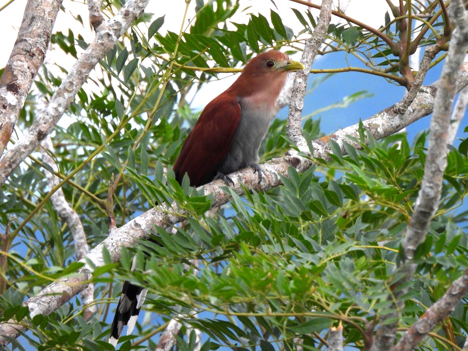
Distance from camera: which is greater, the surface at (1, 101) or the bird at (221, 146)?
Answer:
the bird at (221, 146)
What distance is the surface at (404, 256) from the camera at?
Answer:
about 51.7 cm
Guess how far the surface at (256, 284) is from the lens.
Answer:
about 51.8 cm
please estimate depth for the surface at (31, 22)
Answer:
about 70.0 cm
